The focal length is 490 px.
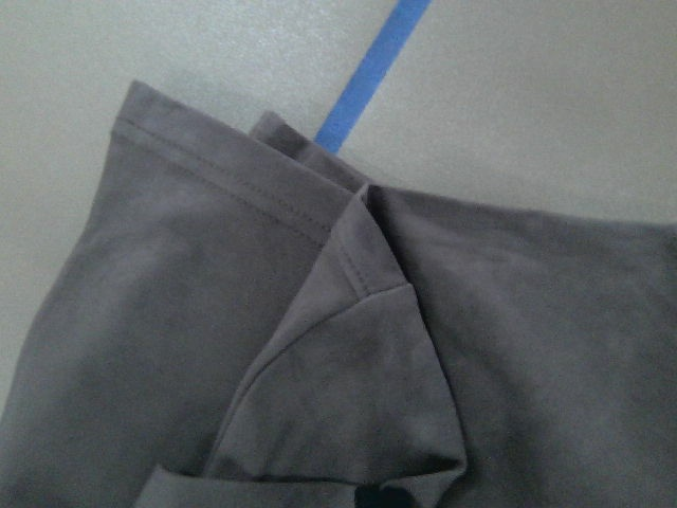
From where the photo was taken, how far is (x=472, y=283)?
0.496 feet

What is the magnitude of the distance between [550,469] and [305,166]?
124mm

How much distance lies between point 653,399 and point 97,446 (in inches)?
7.35

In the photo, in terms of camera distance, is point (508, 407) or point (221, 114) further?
point (221, 114)

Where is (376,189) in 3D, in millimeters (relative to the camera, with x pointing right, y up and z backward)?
(11, 20, -154)

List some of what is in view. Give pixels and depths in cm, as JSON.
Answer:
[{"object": "shirt", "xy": [264, 318], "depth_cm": 17.0}]

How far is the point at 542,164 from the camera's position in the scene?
16.0cm

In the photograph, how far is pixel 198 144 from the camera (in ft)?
0.58

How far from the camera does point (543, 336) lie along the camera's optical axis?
150mm

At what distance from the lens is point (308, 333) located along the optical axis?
154mm

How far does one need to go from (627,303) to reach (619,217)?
2.7 cm

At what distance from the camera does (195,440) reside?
0.570ft

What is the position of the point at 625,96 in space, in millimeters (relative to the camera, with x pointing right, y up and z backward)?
(91, 50, -155)

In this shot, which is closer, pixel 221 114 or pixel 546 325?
pixel 546 325

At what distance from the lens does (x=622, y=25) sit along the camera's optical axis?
156 mm

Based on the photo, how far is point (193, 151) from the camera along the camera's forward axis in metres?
0.18
